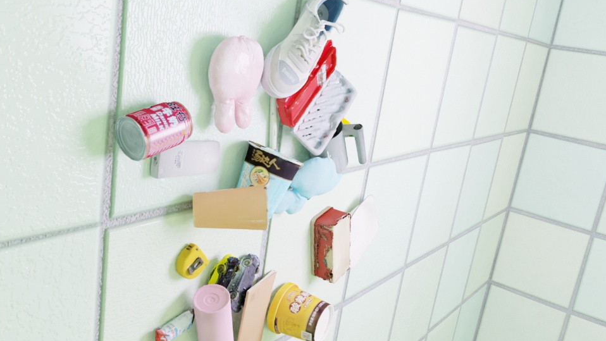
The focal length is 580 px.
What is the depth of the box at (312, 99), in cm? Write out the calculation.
Opposite edges: (336, 53), (279, 118)
Actual size ≈ 17.0 cm
Size in pixels = sqrt((336 - 279)^2 + (118 - 53)^2) = 86 px
Depth = focal length * actual size / size in pixels = 580 * 17.0 / 86 = 114.7 cm
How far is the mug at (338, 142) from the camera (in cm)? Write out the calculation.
Opposite edges: (363, 127), (335, 166)
Actual size ≈ 10.0 cm
Size in pixels = sqrt((363 - 335)^2 + (166 - 127)^2) = 48 px
Depth = focal length * actual size / size in pixels = 580 * 10.0 / 48 = 120.8 cm
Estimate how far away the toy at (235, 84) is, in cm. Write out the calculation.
Opposite edges: (245, 36), (221, 132)
Actual size ≈ 16.3 cm
Size in pixels = sqrt((245 - 221)^2 + (132 - 36)^2) = 99 px
Depth = focal length * actual size / size in pixels = 580 * 16.3 / 99 = 95.5 cm
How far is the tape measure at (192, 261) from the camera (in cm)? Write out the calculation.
Opposite edges: (178, 274), (201, 250)
Actual size ≈ 5.8 cm
Size in pixels = sqrt((201 - 178)^2 + (274 - 250)^2) = 33 px
Depth = focal length * actual size / size in pixels = 580 * 5.8 / 33 = 101.9 cm
